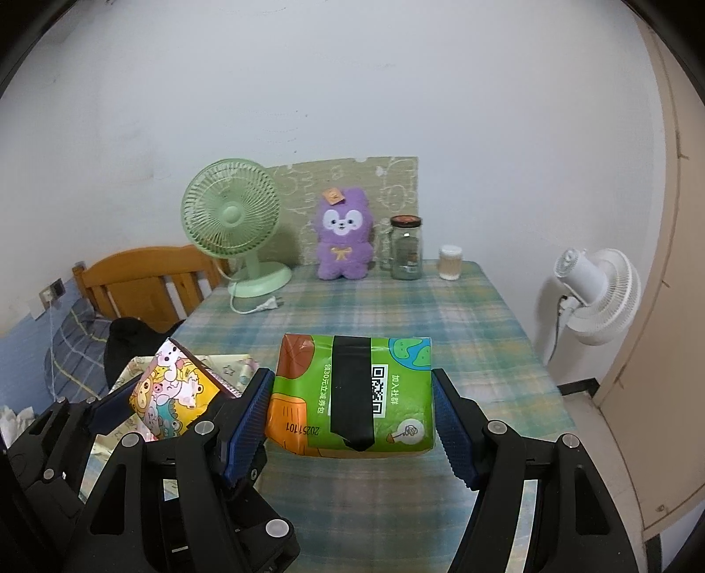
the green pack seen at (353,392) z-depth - 4.2 inches
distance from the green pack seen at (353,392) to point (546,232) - 32.4 inches
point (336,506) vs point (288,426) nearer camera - point (288,426)
